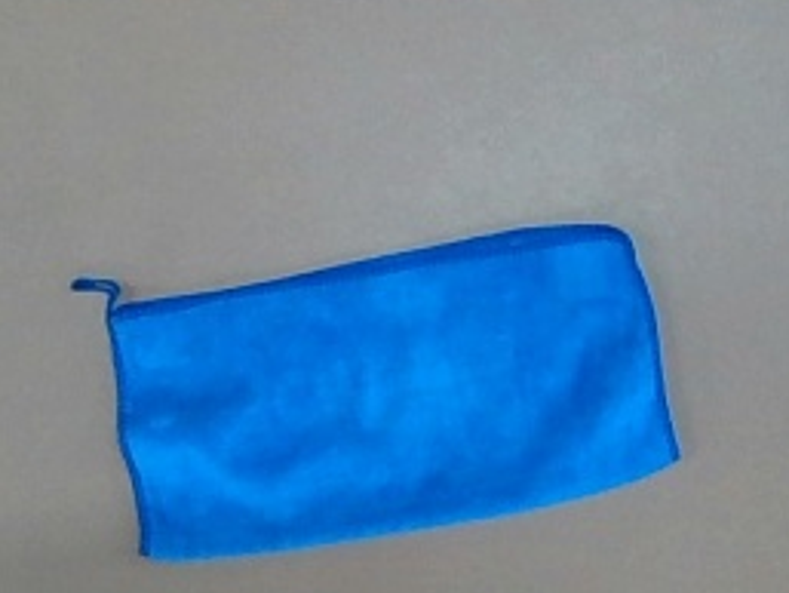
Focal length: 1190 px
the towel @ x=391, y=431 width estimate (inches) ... 5.8
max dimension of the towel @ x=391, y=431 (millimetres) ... 297
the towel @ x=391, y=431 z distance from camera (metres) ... 0.646
